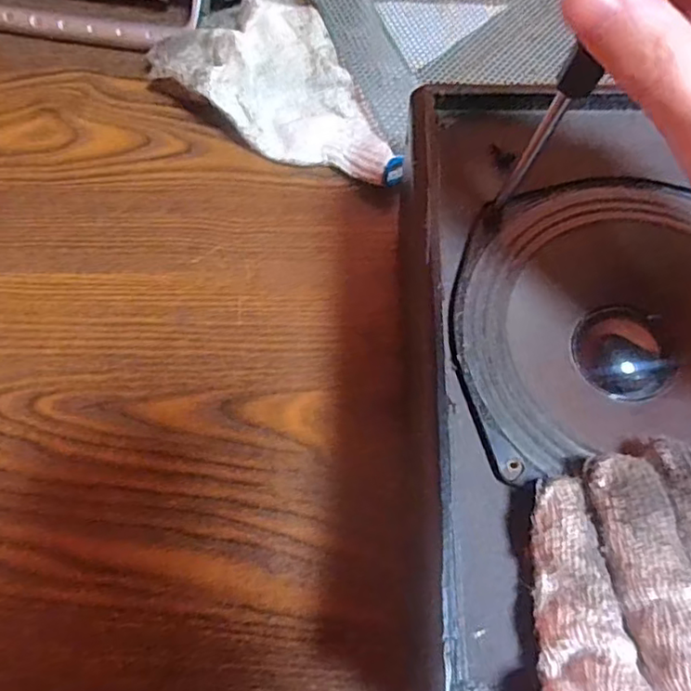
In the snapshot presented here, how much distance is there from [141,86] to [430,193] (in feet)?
0.802

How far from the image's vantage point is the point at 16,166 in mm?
369

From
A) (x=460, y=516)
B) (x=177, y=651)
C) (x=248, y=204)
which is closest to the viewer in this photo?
(x=460, y=516)

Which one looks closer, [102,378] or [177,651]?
[177,651]

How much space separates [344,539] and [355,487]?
0.95 inches

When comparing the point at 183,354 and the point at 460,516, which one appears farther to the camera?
the point at 183,354

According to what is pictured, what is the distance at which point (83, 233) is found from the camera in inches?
13.67

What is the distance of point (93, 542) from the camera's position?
0.911ft

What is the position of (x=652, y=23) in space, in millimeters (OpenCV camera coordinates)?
(69, -72, 139)

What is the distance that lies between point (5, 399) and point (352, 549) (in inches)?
7.40

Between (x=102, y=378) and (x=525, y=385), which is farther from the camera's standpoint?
(x=102, y=378)

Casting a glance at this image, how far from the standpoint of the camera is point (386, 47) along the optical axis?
0.385 metres

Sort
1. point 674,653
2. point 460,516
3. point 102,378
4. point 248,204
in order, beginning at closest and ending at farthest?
point 674,653
point 460,516
point 102,378
point 248,204

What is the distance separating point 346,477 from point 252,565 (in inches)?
2.28

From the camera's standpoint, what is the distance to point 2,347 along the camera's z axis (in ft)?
1.036

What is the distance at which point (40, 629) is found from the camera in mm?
262

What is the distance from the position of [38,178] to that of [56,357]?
0.121 m

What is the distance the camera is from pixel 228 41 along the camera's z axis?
35.9 centimetres

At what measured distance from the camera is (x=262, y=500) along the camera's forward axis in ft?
0.927

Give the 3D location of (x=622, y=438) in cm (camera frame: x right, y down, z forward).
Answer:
(9.4, 3.2, 20.7)

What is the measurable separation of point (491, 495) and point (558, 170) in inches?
5.03

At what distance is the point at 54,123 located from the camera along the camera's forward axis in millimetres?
381

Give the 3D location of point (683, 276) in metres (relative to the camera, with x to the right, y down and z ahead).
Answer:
(0.131, -0.027, 0.239)
